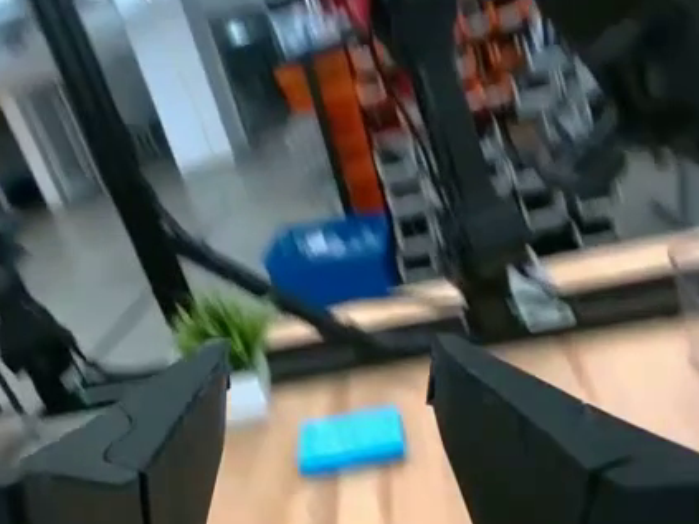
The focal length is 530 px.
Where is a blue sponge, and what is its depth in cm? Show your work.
Location: (349, 442)
Opposite edges: (297, 451), (403, 431)
Size in the image = √((403 - 297)² + (451 - 431)²) = 108 px
Physical size ≈ 10.6 cm
Distance from the camera = focal length · physical size / size in the image = 530 · 10.6 / 108 = 52.0 cm
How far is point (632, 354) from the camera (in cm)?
52.9
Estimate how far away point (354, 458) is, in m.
0.507
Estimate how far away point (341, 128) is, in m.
2.503
